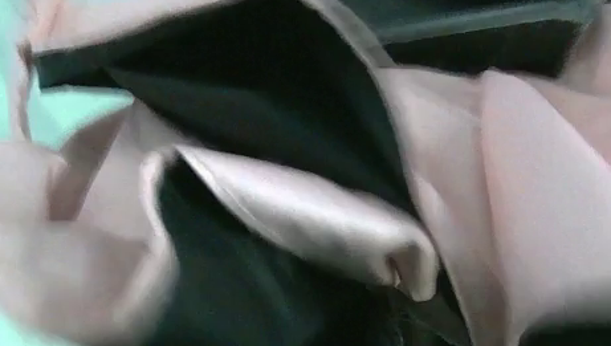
[INFO] closer: the surface at (558,293) or the surface at (224,55): surface at (558,293)
[INFO] distance from the surface at (192,239) to the surface at (502,125) (inches): 2.4
[INFO] the surface at (502,125) observed depth (inches): 4.2
[INFO] distance camera to the surface at (245,334) (inches): 3.4
[INFO] the surface at (583,260) camera depth (inches): 3.5
